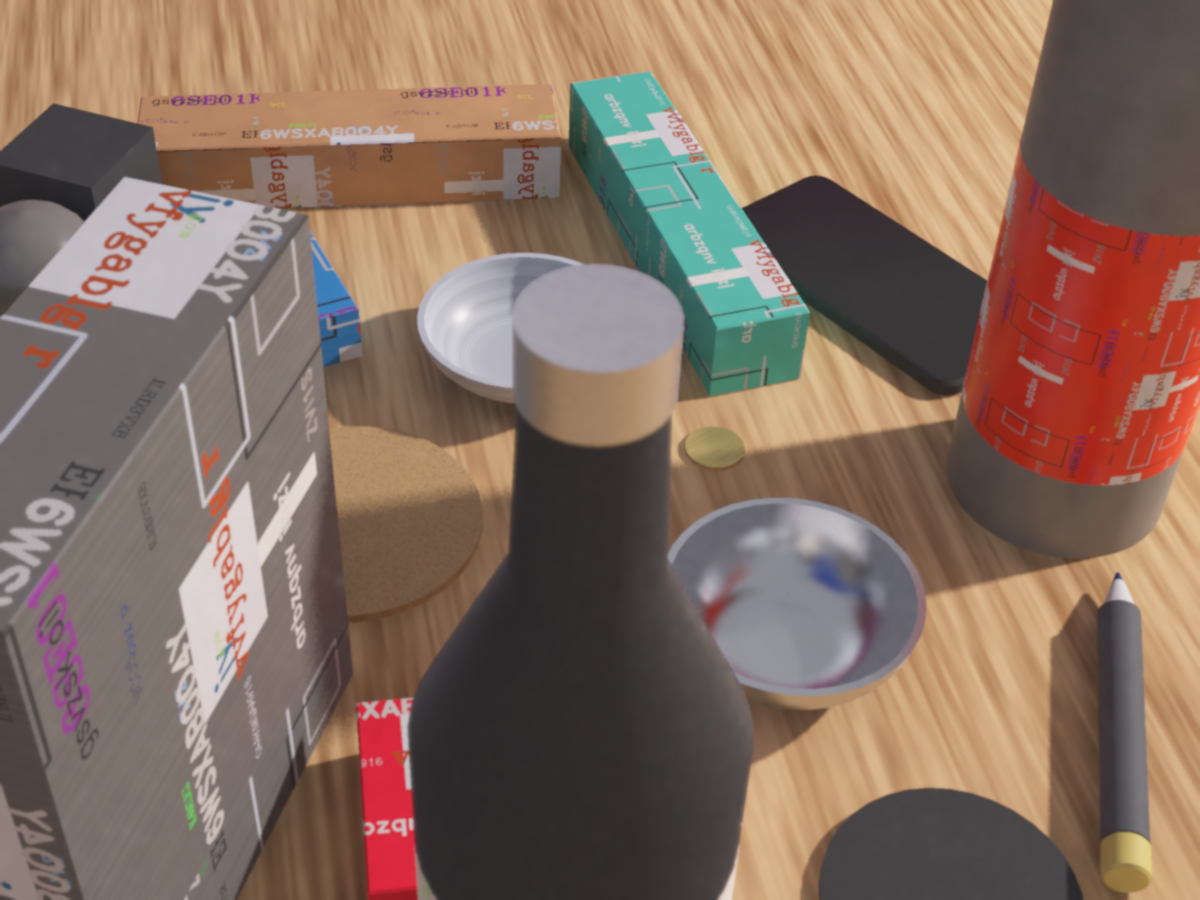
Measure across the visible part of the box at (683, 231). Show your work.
Real span ≈ 5.4 cm
Edges: (633, 260), (736, 201)
Span in the image = sqrt((736 - 633)^2 + (260 - 201)^2) = 119 px
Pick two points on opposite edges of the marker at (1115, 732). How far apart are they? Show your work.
Real span ≈ 1.5 cm
Edges: (1099, 733), (1145, 731)
Span in the image = sqrt((1145 - 1099)^2 + (733 - 731)^2) = 46 px
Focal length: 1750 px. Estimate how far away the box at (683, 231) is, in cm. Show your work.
Distance = focal length * real span / span in the image = 1750 * 5.4 / 119 = 79.4 cm
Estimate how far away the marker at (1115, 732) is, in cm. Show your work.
Distance = focal length * real span / span in the image = 1750 * 1.5 / 46 = 57.1 cm
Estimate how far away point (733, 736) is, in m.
0.37
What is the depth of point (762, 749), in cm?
61.3
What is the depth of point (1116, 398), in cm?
62.9
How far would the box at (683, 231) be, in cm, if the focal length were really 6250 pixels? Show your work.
Distance = focal length * real span / span in the image = 6250 * 5.4 / 119 = 283.6 cm
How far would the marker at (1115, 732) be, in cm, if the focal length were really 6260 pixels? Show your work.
Distance = focal length * real span / span in the image = 6260 * 1.5 / 46 = 204.1 cm
